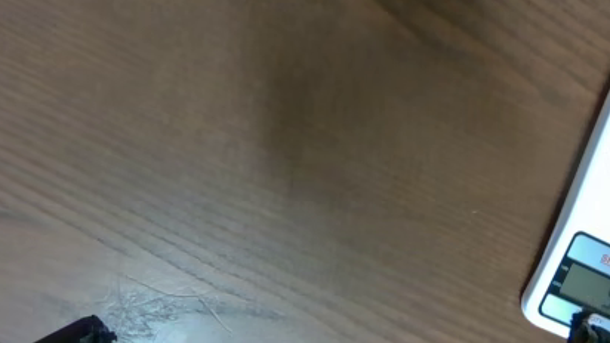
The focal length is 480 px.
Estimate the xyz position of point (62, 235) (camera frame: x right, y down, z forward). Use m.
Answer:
(-0.129, 0.035, 0.267)

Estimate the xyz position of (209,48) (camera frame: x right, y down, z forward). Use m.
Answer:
(-0.053, -0.069, 0.276)

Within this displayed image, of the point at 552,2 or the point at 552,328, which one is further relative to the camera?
the point at 552,2

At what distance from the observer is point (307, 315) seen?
0.274 m

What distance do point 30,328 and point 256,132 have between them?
16.0 cm

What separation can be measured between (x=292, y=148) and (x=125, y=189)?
94mm

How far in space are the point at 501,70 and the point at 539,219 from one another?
0.313 ft

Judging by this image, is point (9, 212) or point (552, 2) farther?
point (552, 2)

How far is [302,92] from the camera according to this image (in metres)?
0.279

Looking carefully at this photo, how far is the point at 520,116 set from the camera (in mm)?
288

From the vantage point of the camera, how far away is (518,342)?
0.282 m

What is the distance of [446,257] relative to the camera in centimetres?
28.1

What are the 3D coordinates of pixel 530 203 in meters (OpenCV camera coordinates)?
(0.140, 0.020, 0.286)

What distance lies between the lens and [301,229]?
10.86 inches

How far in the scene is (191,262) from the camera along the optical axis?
0.271m

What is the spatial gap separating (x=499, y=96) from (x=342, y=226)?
0.411ft

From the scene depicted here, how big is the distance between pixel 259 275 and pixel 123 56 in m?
0.142

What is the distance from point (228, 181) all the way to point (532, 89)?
0.193m

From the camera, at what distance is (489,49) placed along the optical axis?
0.946ft

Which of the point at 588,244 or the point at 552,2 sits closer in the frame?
the point at 588,244

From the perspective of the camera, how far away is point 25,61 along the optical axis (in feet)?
0.883
